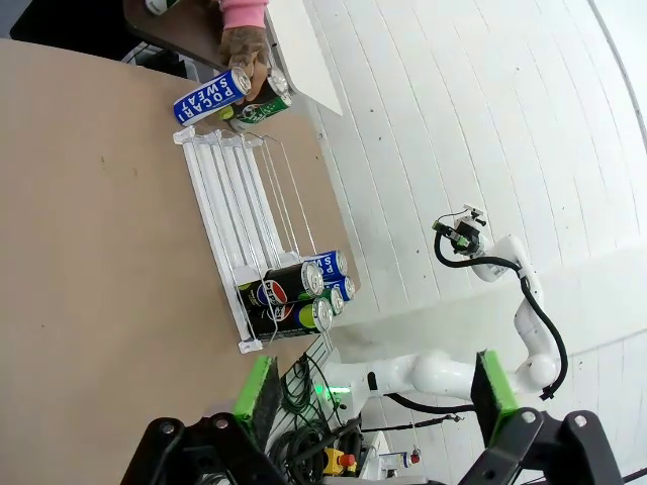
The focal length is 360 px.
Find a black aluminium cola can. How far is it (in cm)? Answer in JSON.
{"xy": [304, 317], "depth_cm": 54.9}
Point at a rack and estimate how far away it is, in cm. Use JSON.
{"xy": [220, 157], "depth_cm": 64.3}
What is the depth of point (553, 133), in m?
1.626
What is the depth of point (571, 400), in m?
1.794
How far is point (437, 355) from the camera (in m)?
0.988
